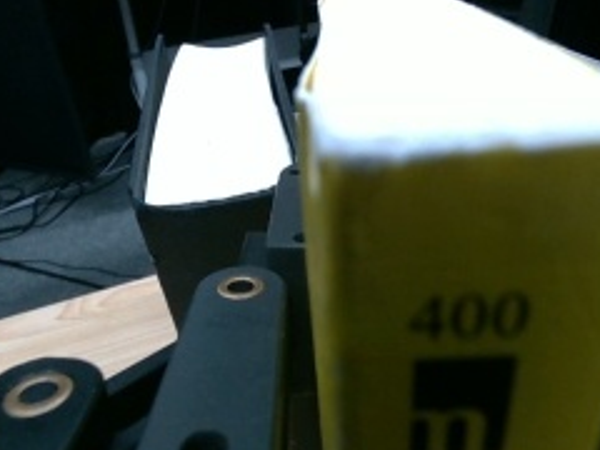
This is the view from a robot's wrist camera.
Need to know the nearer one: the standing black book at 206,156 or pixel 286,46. the standing black book at 206,156
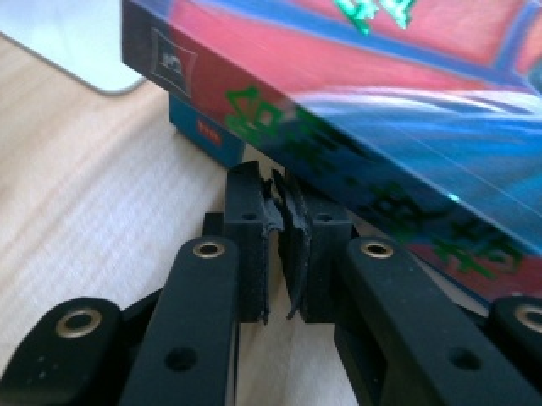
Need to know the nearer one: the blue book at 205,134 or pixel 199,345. pixel 199,345
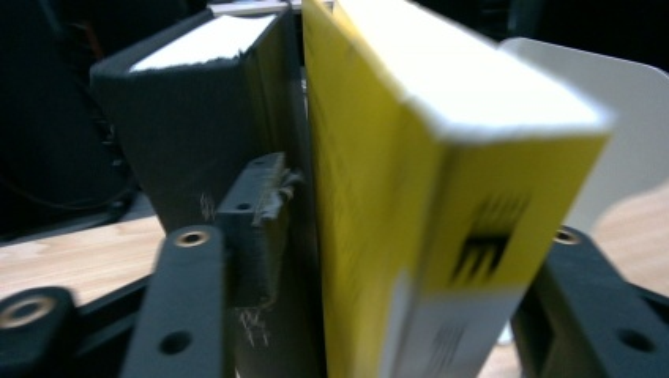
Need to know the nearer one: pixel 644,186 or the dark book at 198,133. the dark book at 198,133
